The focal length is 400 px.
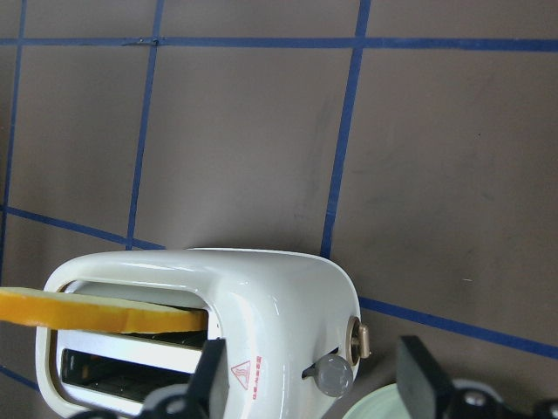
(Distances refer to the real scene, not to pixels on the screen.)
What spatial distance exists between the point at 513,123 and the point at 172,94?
349mm

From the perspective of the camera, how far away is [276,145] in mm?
413

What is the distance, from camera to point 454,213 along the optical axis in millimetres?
347

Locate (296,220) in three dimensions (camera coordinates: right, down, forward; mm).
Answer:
(12, 14, 406)

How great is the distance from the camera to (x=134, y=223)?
49.0 centimetres

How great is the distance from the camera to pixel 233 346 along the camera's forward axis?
0.799 ft

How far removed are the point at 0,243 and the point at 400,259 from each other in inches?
22.62

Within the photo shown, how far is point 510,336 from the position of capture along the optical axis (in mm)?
332

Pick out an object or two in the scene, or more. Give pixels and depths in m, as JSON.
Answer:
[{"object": "toaster", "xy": [261, 297], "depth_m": 0.241}]

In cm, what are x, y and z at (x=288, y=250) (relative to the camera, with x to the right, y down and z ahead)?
(0.4, 4.5, 41.0)

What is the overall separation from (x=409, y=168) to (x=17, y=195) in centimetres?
54.2

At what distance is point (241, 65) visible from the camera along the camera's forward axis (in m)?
0.428

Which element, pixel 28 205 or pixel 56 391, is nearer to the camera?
pixel 56 391

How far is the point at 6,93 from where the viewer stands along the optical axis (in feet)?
1.907

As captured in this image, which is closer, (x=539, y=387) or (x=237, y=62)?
(x=539, y=387)

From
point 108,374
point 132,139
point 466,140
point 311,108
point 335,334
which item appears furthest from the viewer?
point 132,139

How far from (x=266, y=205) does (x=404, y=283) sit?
0.511ft

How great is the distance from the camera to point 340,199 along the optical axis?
38.7 cm
